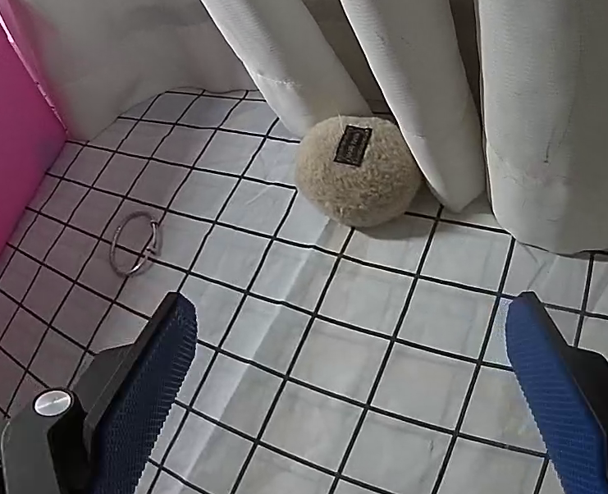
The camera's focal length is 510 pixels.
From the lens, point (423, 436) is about 0.213 metres away.
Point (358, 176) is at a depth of 0.269 metres.
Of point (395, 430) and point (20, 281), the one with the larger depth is point (20, 281).
